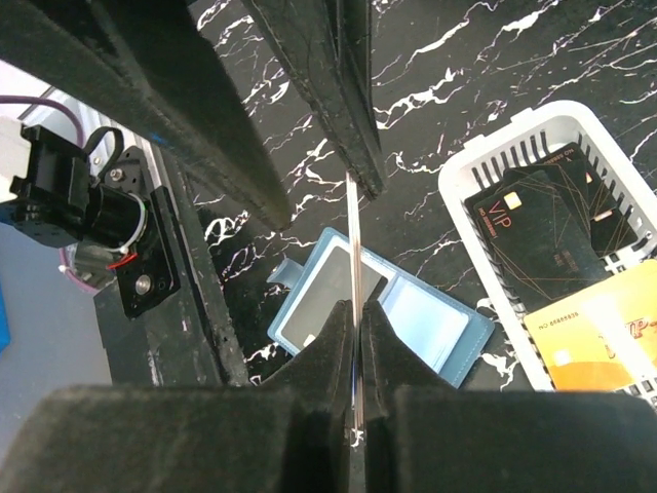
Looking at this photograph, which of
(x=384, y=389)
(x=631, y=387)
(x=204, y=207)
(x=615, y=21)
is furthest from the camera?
(x=204, y=207)

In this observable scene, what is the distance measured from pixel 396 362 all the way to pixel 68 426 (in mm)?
67

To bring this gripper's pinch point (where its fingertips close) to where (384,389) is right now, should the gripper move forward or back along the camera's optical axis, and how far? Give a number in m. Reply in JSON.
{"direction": "back", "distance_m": 0.075}

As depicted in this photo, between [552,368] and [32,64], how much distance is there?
0.28m

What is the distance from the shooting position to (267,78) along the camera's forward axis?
470 mm

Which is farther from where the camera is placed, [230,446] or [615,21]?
[615,21]

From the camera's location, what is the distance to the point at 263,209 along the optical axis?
0.14m

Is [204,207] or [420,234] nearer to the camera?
[420,234]

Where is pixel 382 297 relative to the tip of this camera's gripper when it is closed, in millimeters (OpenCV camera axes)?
(31, 18, 186)

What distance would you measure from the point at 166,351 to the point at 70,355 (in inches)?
5.53

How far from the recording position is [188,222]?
0.47 meters

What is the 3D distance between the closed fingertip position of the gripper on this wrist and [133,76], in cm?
9.2

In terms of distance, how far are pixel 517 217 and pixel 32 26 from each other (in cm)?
28.2

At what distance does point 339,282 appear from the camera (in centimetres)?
35.2

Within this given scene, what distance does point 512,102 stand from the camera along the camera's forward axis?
1.103 ft

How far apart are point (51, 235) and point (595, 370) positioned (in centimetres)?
44.7

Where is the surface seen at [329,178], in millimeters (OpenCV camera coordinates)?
(1, -61, 401)

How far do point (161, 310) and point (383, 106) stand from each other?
0.29m

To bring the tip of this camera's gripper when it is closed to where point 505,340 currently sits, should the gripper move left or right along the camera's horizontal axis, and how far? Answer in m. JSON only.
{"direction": "right", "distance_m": 0.111}

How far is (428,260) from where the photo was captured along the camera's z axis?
33.7 cm

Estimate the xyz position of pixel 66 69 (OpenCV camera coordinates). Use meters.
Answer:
(-0.053, -0.036, 0.095)

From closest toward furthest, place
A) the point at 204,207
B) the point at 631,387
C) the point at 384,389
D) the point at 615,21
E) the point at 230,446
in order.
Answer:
the point at 230,446, the point at 384,389, the point at 631,387, the point at 615,21, the point at 204,207

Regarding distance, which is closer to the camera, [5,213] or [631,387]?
[631,387]

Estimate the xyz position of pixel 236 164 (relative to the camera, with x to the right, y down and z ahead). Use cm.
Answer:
(-2.4, -2.2, 12.1)

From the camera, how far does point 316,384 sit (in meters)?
0.08

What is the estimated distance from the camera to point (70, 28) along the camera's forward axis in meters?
0.09

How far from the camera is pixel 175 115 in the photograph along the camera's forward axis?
0.10m
